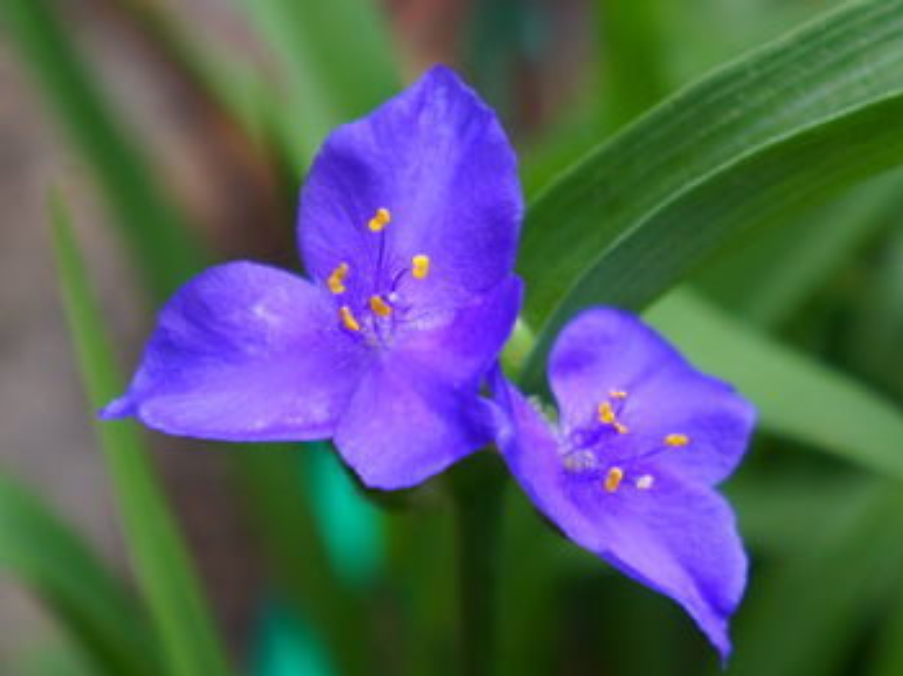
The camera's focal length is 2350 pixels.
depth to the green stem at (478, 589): 28.1 centimetres.
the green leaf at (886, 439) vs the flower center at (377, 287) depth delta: 7.7 centimetres.
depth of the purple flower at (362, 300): 24.8 centimetres.
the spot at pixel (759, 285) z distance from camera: 41.7 centimetres.
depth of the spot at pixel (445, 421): 23.2 centimetres.
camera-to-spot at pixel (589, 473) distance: 25.1 centimetres.
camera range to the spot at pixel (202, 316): 23.7 centimetres.
